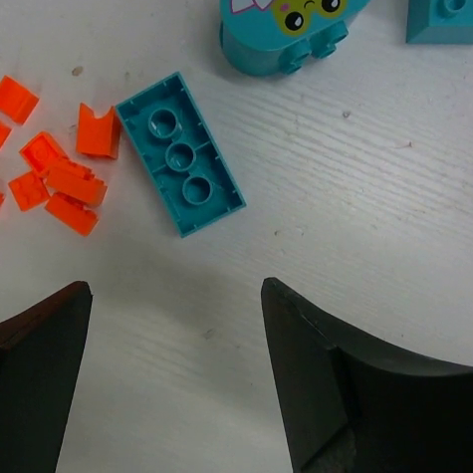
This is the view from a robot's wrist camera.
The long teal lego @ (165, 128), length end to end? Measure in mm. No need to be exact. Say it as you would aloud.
Sixty-three millimetres.
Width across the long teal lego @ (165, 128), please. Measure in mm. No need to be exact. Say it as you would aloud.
Thirty-two millimetres.
